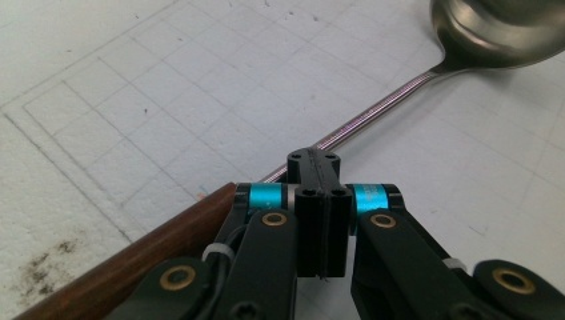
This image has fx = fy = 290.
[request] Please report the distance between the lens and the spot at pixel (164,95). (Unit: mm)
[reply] 133 millimetres.
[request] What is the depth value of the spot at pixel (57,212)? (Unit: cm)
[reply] 10.5 centimetres.
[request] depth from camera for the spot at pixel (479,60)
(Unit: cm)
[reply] 14.4 centimetres.
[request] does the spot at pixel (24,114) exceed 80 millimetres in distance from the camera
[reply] Yes.
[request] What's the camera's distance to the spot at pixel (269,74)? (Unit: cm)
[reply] 14.1 centimetres.
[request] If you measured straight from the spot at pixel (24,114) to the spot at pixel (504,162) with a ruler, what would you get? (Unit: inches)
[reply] 8.2 inches.
